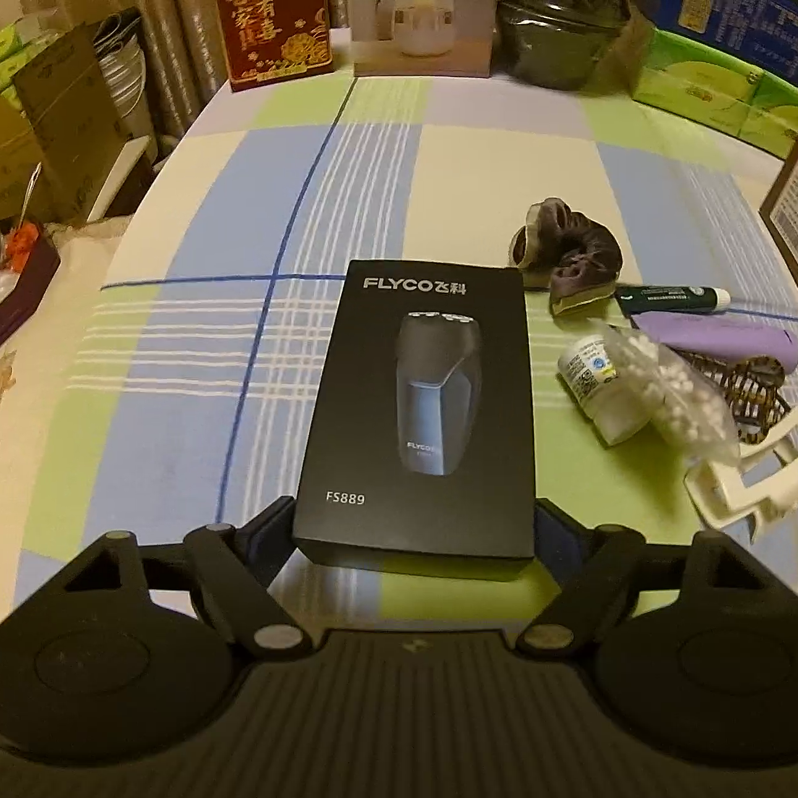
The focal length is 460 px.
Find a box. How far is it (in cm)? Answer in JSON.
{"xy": [418, 462], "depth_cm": 14.7}
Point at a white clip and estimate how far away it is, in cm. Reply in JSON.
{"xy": [720, 495], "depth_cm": 16.7}
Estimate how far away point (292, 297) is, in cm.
24.3
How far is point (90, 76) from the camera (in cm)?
69.8
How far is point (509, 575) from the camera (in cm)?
15.6
